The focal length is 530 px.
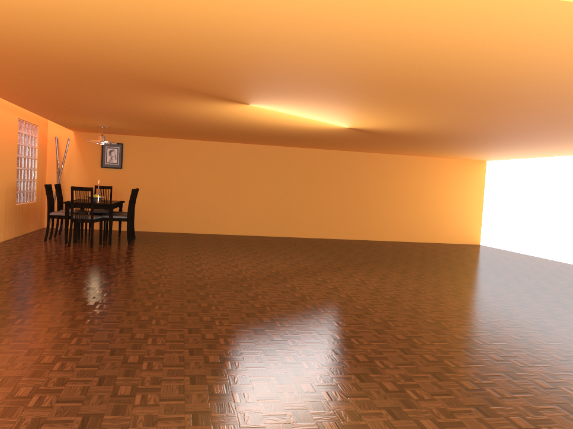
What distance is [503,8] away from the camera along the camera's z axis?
6.95ft

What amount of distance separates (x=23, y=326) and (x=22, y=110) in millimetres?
5413

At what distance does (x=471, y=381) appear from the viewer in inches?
108

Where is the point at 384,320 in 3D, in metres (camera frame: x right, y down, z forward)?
(0.73, 0.79, 3.92)

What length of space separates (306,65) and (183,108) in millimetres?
2553

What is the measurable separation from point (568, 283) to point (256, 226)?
17.6 feet

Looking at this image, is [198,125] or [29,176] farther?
[29,176]

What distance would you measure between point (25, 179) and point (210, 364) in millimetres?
6452

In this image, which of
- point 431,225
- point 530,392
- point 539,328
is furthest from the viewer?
point 431,225

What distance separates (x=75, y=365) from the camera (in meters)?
2.61

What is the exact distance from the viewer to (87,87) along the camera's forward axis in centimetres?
456

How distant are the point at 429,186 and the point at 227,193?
13.2ft

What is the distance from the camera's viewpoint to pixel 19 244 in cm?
683

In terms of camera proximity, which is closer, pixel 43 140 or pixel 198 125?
pixel 198 125

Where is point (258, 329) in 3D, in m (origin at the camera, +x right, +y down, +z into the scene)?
(-0.18, 0.76, 3.46)

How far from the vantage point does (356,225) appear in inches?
405

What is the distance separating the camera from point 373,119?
5525 millimetres

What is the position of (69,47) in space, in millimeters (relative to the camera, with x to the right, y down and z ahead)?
(-1308, -1007, 3153)

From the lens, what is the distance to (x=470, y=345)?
3400 mm

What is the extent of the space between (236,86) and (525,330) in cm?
284

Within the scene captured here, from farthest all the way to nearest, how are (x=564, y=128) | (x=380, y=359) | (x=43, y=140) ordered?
(x=43, y=140)
(x=564, y=128)
(x=380, y=359)

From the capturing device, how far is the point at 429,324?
12.7 ft
